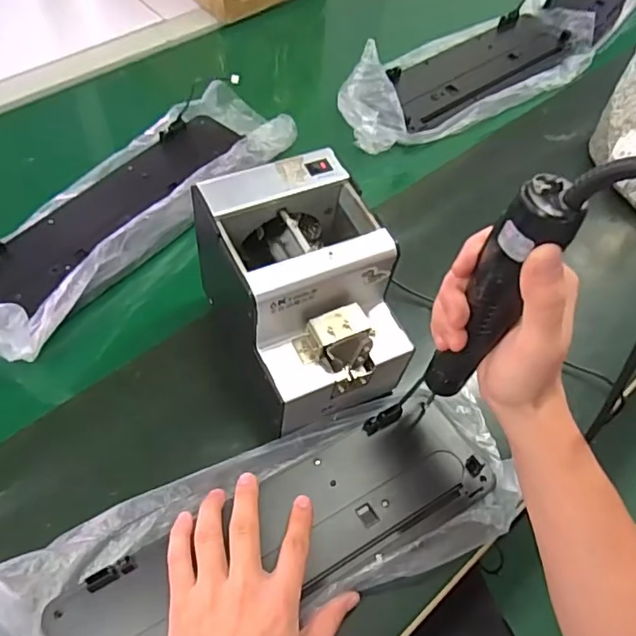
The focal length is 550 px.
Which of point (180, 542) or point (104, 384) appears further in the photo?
point (104, 384)

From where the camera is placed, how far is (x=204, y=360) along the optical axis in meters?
0.520

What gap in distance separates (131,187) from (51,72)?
0.280 meters

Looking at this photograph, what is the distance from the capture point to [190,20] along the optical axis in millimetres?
837

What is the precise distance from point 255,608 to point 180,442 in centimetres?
16.9

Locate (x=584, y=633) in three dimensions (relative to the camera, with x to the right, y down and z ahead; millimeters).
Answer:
(193, 230, 377)

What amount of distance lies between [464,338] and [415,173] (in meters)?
0.419

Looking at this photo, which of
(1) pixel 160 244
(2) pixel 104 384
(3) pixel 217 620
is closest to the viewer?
(3) pixel 217 620

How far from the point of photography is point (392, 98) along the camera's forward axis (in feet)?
2.324

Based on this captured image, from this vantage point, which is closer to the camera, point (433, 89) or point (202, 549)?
point (202, 549)

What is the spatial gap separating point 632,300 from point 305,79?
0.639 metres

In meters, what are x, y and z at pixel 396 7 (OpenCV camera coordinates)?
(0.149, -0.581, 1.133)

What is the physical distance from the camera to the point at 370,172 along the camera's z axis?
2.488 ft

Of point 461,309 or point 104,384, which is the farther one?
point 104,384

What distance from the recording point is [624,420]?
1260mm

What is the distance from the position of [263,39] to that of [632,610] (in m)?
0.892

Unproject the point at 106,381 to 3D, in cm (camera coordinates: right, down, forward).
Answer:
(-19.5, 6.0, 50.3)

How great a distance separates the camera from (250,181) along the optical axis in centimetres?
46.5

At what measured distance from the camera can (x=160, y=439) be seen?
18.82 inches

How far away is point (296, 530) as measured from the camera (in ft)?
1.346

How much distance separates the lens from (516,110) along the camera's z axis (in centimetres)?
79.6

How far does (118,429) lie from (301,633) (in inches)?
9.16

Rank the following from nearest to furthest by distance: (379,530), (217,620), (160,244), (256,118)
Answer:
(217,620)
(379,530)
(160,244)
(256,118)
